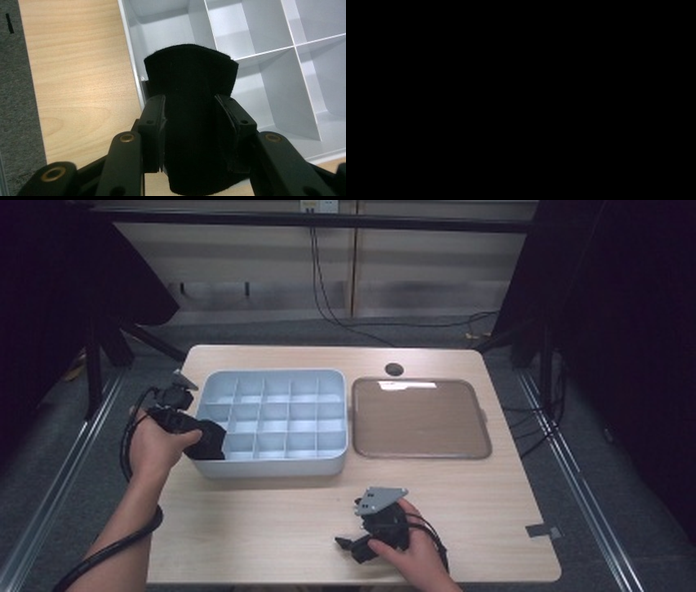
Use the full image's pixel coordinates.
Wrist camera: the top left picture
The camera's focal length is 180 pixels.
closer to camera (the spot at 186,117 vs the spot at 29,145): the spot at 186,117
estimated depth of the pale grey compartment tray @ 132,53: 11 cm
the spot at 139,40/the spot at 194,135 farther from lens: the spot at 139,40
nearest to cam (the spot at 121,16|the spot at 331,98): the spot at 121,16
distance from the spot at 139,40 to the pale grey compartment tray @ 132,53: 6 cm
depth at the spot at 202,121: 10 cm
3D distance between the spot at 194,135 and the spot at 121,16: 8 cm
